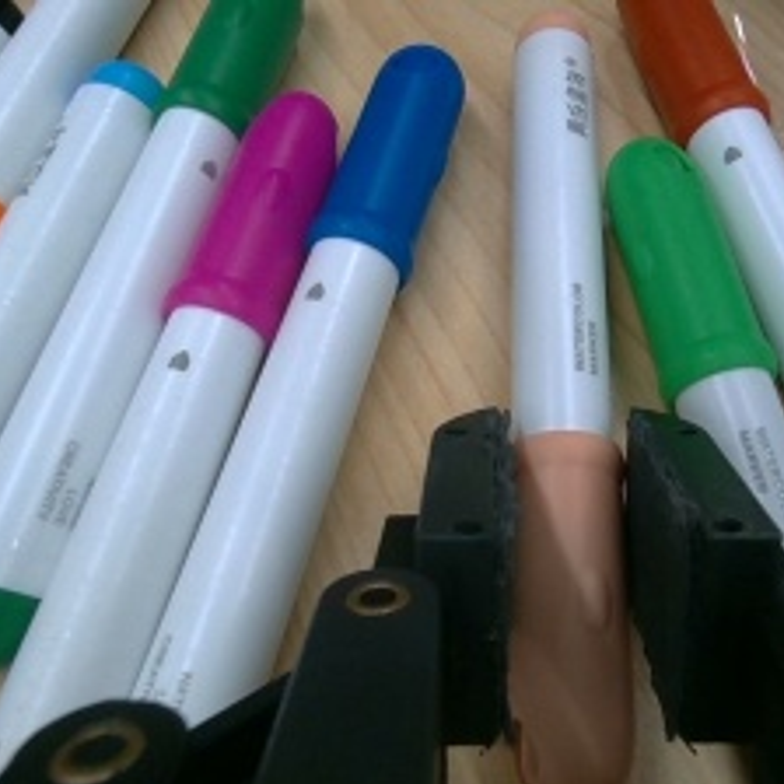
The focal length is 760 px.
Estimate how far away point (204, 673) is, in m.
0.089
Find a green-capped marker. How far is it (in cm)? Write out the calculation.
Position in the image: (708, 341)
Endpoints: (660, 375), (766, 342)
Size in the image = √((766 − 660)² + (375 − 342)²) = 111 px
Real size ≈ 1.6 cm
Distance from the camera = focal length × real size / size in the image = 760 × 1.6 / 111 = 11.0 cm
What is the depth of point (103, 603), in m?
0.093
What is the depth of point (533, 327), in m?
0.096
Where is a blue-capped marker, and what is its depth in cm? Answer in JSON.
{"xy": [218, 638], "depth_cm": 9.1}
